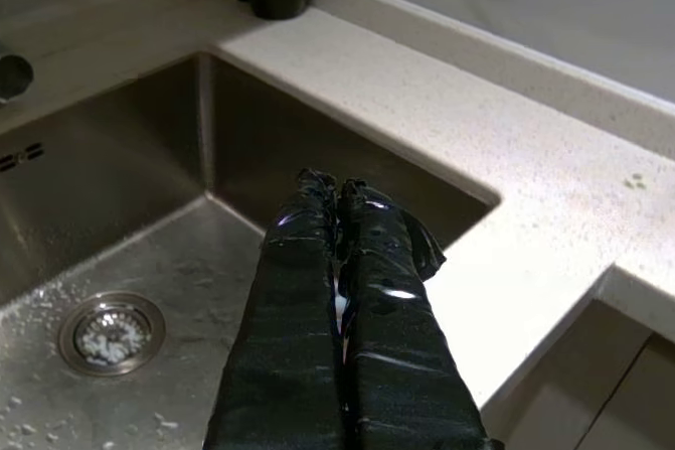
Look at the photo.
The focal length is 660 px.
the round drain strainer measured width	4.4 inches
